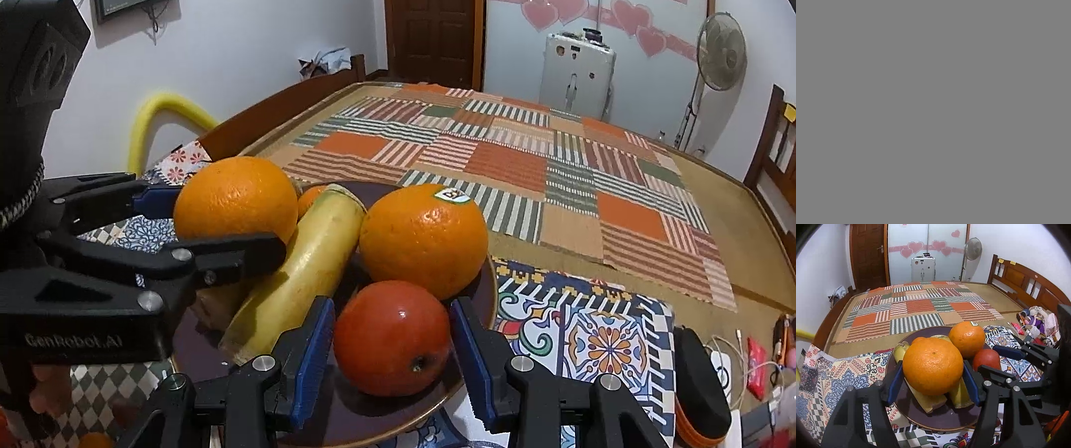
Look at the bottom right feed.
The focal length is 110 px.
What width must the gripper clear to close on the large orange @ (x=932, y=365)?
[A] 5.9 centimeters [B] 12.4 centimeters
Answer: A
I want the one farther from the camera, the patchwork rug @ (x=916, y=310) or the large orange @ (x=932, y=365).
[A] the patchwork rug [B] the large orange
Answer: A
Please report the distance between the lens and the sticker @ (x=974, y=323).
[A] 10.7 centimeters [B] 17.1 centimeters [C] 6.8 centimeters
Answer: B
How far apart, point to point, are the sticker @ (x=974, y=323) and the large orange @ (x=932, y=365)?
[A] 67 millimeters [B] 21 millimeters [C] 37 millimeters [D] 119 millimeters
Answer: D
